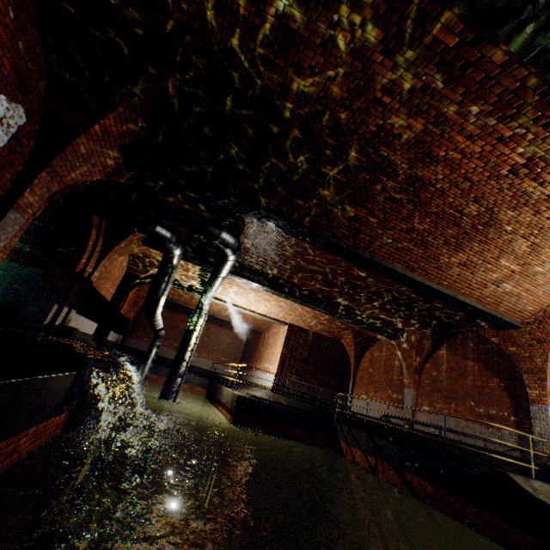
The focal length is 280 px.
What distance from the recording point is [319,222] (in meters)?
6.66

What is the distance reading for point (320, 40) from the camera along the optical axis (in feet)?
11.4

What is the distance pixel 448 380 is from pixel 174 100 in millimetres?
13247

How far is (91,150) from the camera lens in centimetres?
554

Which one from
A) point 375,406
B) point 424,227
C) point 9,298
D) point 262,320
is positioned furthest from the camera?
point 262,320

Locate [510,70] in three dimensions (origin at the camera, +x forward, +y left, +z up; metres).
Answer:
(3.09, -2.65, 2.30)

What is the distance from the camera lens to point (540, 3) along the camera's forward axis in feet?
8.10

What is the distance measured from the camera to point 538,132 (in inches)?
144

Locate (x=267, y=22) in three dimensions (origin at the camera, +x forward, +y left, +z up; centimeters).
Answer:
(347, 9, 319)

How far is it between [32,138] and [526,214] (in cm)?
917

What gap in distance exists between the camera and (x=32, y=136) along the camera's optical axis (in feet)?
16.1

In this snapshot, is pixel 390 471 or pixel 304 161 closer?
pixel 304 161

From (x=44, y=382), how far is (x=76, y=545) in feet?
26.4

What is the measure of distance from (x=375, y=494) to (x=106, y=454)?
12.5 m

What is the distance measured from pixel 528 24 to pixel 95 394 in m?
10.4

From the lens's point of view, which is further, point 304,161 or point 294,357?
point 294,357

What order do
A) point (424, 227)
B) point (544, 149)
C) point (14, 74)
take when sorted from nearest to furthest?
point (544, 149), point (14, 74), point (424, 227)

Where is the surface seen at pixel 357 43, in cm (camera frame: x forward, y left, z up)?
(336, -100, 283)

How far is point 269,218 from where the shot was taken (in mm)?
6730

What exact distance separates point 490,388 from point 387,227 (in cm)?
792

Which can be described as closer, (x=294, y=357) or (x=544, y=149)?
(x=544, y=149)

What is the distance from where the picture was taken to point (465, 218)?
18.7 feet

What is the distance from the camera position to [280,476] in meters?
12.0
